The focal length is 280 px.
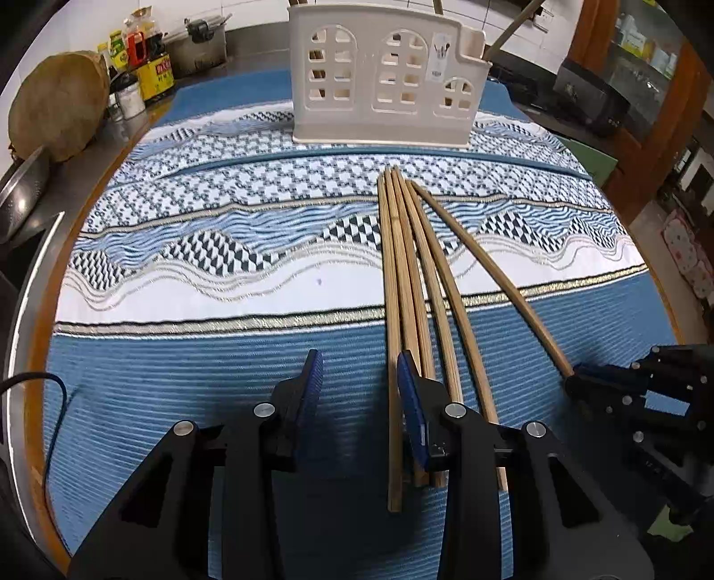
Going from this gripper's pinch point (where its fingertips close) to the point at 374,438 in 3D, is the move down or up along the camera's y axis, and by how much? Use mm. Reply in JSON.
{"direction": "down", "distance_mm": 40}

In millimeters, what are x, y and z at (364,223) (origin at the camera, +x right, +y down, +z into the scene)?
(3, -47, 194)

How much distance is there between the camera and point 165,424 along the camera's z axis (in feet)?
0.37

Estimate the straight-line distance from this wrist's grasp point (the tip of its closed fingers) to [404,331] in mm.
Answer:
34

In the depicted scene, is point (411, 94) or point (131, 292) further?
point (411, 94)

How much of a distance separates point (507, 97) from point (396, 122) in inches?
16.14

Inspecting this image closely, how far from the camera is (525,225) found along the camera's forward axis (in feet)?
0.68

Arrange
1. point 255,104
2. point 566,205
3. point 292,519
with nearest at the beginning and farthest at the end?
point 292,519
point 566,205
point 255,104

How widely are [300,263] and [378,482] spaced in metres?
0.14

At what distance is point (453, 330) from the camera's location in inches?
6.18

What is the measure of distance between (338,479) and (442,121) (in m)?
0.30

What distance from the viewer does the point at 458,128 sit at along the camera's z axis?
0.790 ft

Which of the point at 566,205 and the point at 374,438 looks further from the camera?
the point at 566,205

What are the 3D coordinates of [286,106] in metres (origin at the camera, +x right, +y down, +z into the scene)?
(-0.098, -0.242, 0.299)

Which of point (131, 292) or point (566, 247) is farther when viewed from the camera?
point (566, 247)

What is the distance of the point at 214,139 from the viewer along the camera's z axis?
0.803 ft

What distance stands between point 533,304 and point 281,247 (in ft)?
0.60

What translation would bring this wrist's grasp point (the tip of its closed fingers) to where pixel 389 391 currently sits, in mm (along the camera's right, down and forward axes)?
(15, 19, 6)

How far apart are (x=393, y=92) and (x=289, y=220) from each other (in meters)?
0.15

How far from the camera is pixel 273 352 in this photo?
14.2 centimetres

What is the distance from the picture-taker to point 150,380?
0.403 feet

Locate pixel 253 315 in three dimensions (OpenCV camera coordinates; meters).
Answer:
(-0.062, 0.016, 0.152)

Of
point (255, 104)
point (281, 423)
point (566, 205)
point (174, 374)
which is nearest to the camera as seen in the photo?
point (281, 423)

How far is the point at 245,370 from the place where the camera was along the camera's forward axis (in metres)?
0.14

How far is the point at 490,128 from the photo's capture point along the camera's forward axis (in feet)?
1.04

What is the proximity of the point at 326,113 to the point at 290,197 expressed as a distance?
3.66 inches

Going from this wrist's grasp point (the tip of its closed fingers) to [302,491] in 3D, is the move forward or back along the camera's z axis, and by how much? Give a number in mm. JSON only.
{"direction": "back", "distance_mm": 25}
